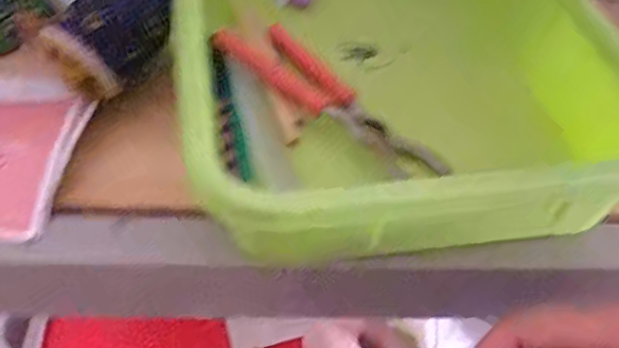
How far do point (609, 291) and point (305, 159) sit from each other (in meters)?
0.177

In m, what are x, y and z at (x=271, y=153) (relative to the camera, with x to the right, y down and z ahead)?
(-0.022, -0.012, 0.341)

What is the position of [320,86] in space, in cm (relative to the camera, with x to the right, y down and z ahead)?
(0.7, -5.5, 37.4)

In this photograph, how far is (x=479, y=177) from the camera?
0.256m

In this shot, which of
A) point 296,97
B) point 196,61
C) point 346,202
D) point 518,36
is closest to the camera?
point 346,202

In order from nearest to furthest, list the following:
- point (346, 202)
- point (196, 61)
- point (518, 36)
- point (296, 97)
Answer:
point (346, 202), point (196, 61), point (296, 97), point (518, 36)

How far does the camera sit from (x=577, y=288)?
1.055ft

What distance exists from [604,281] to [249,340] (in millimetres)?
853

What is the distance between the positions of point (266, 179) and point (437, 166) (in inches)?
3.92

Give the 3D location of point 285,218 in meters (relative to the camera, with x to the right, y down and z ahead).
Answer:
(-0.010, 0.018, 0.244)

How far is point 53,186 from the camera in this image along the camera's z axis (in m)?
0.311

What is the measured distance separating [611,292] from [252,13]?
11.18 inches

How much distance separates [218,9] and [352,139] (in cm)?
14.7

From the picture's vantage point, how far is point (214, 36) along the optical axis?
0.377 m

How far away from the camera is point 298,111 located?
14.03 inches

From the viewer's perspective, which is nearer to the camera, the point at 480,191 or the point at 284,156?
the point at 480,191

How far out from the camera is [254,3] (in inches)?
16.79

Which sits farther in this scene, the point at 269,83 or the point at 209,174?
the point at 269,83

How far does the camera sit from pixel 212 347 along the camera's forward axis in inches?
43.08

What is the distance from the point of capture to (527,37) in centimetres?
39.4

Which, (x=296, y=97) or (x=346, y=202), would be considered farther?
(x=296, y=97)

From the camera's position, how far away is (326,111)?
0.354 m

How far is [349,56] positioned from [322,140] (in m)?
0.095
